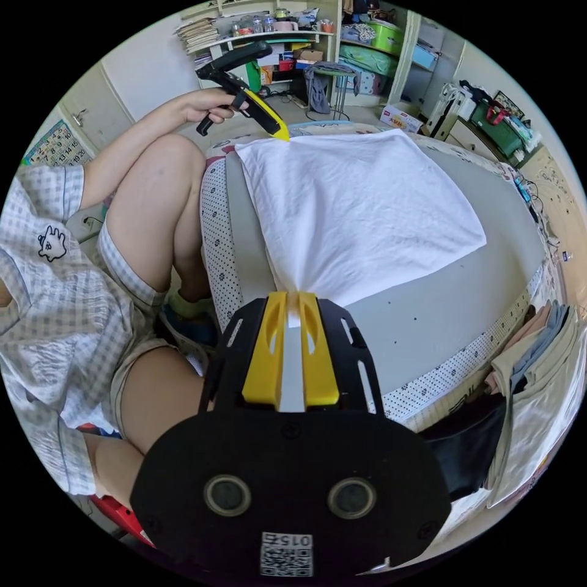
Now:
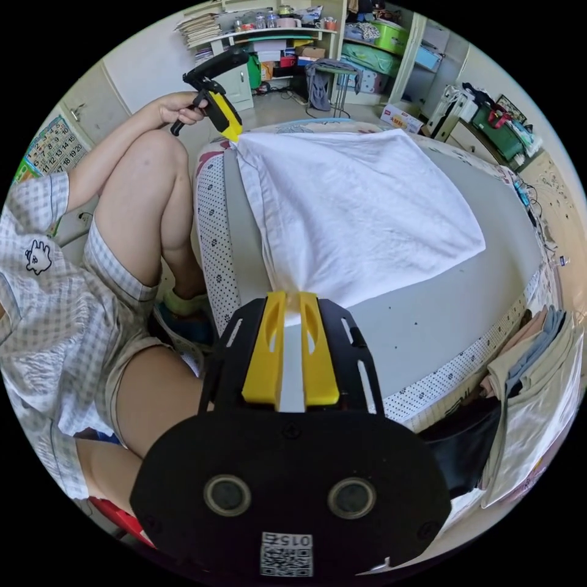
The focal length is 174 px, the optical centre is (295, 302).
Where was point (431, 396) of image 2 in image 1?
[434, 393]
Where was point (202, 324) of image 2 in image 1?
[206, 326]
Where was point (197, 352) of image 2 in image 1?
[201, 352]
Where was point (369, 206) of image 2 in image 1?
[368, 206]
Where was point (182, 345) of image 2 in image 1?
[186, 345]
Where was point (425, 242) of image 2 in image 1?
[424, 239]
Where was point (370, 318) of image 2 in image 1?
[369, 315]
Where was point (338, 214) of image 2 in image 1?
[338, 213]
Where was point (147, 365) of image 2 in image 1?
[153, 364]
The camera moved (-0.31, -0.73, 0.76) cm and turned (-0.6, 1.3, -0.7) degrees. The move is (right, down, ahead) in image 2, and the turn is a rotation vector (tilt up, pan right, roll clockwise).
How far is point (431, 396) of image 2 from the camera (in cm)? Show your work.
Same point in image 1: (434, 393)
Lens distortion: too large to triangulate
Depth ≈ 27.9 cm
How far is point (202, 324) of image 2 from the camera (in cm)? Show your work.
Same point in image 1: (206, 326)
Lens distortion: too large to triangulate
Depth ≈ 80.1 cm
